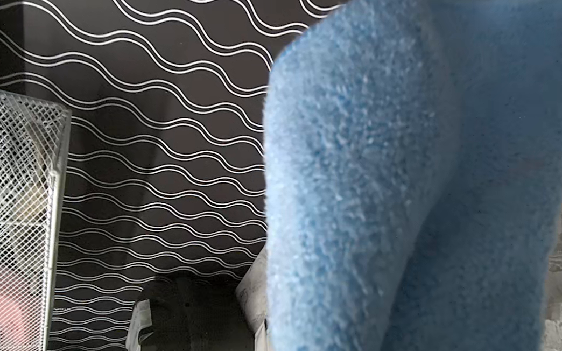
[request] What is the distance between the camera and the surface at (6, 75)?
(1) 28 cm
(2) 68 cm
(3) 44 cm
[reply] 3
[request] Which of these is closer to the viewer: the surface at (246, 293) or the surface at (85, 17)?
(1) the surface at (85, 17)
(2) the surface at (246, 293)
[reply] 1
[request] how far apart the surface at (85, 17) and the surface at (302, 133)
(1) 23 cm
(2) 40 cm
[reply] 2
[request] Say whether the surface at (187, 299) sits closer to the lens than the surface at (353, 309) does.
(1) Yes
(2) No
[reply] 2
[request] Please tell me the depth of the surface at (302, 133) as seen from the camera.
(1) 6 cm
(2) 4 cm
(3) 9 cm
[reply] 3
